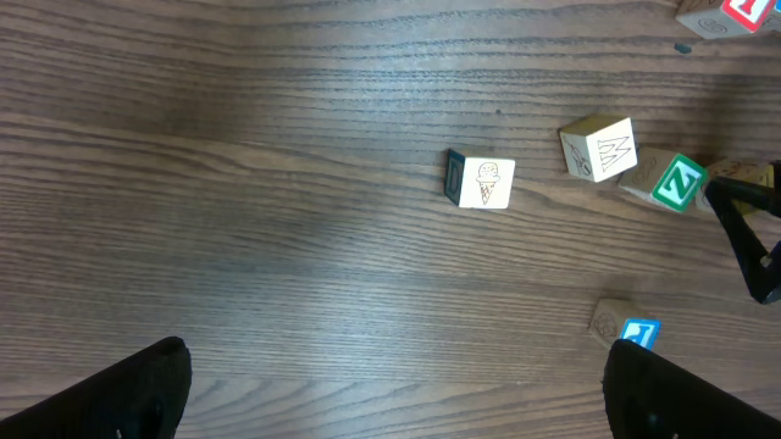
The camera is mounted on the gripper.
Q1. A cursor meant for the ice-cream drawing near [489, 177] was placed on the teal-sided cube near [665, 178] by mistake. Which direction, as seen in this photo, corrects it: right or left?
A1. Left.

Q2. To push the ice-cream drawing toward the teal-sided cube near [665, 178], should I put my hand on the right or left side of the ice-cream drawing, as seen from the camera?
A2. Left.

